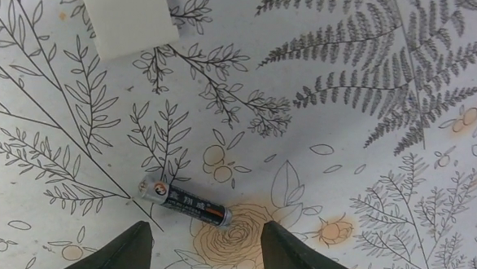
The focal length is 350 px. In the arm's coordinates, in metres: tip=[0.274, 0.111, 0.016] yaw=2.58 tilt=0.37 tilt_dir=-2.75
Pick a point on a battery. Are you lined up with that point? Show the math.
Battery: at (159, 192)
Spot straight below the gripper: (202, 218)
Error right in the image ≈ -0.018 m
Error up in the image ≈ 0.017 m
Image right, in the arm's axes = (cos(yaw), sin(yaw)) = (cos(2.58), sin(2.58)) = (-0.846, 0.533)
Image up, in the arm's axes = (-sin(yaw), cos(yaw)) = (-0.533, -0.846)
Move = error right · image right + error up · image up = -0.018 · (-0.846, 0.533) + 0.017 · (-0.533, -0.846) = (0.006, -0.024) m
Target = tip + move = (0.274, 0.111) + (0.006, -0.024) = (0.280, 0.087) m
Distance to move = √(0.006² + (-0.024)²) = 0.025 m
Lined up (within 0.02 m)? 0.025 ≥ 0.02, so no
